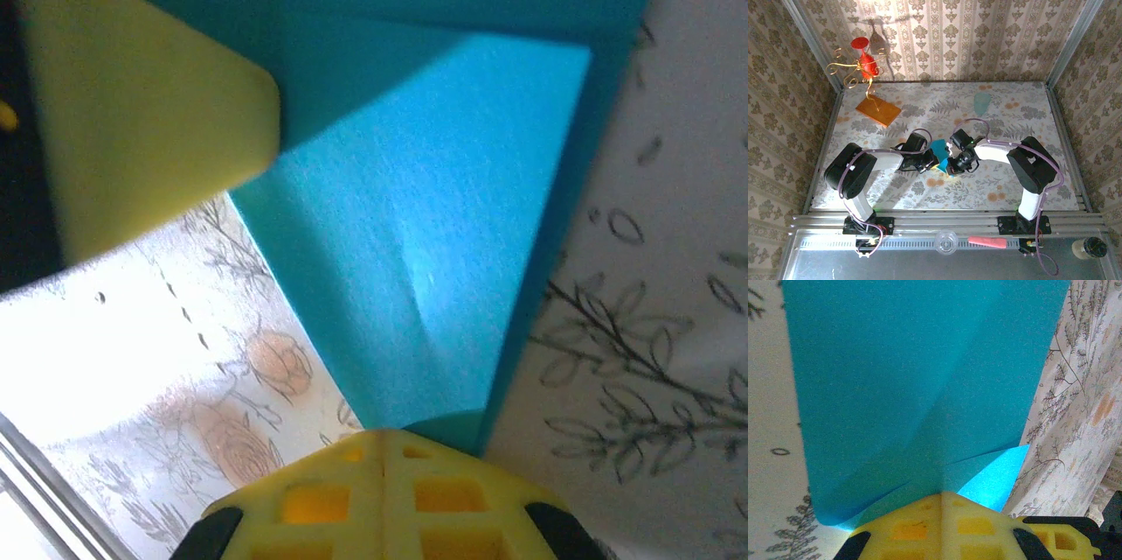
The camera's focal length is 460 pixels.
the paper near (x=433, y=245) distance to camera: 3 inches.
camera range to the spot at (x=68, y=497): 8 inches.
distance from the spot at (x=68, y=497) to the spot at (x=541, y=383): 10 inches.
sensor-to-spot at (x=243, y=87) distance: 3 inches.
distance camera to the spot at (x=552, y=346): 3 inches.
